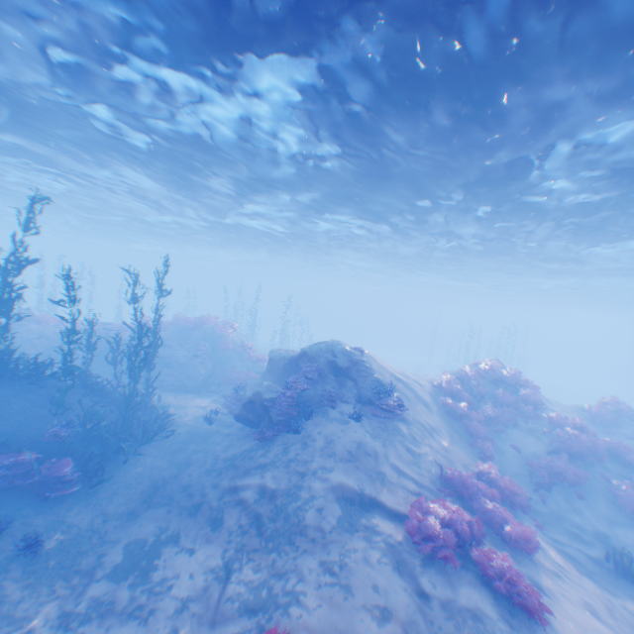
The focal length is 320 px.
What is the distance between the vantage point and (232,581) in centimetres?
719

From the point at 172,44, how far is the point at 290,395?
1128 cm

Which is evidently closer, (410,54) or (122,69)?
(410,54)

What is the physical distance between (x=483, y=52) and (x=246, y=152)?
9.89 meters

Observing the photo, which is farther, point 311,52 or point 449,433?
point 449,433

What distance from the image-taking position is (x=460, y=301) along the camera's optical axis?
69688mm

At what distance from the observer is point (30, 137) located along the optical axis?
1587 cm

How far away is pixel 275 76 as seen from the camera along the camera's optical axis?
9398mm

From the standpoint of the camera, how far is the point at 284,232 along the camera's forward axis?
93.0 feet

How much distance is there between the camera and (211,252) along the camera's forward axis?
46531 mm

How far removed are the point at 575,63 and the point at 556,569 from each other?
13390mm

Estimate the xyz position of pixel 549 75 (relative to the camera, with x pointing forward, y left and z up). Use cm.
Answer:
(805, -590, 613)

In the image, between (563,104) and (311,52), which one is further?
(563,104)

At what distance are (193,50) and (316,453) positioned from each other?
12.3 m

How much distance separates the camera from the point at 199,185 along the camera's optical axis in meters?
19.5

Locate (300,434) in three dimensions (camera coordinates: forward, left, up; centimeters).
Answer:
(1098, 57, -407)

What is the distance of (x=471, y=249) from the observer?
25469mm

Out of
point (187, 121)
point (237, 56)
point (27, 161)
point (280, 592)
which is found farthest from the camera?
point (27, 161)

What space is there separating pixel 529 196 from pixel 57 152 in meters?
24.4

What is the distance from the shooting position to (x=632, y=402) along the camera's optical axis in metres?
41.0

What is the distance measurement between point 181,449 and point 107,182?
1912 centimetres

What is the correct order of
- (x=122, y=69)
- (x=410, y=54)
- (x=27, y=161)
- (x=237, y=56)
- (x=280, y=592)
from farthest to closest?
(x=27, y=161) → (x=122, y=69) → (x=237, y=56) → (x=410, y=54) → (x=280, y=592)

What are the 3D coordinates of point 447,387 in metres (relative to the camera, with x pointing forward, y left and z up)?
(15.66, -6.43, -3.50)
